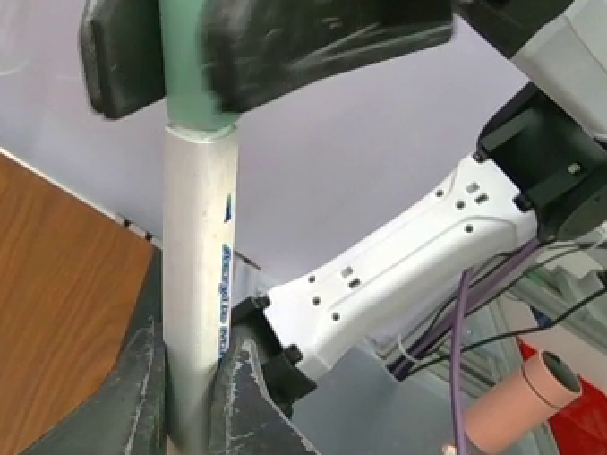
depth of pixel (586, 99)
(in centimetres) ~40.9 centimetres.
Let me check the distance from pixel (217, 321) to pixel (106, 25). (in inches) ~2.1 inches.
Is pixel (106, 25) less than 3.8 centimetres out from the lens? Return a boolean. False
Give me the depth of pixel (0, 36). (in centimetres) ~53.8 centimetres.
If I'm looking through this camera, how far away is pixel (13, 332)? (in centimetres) ~55.0 centimetres.
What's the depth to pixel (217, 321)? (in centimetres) ~12.3 centimetres.
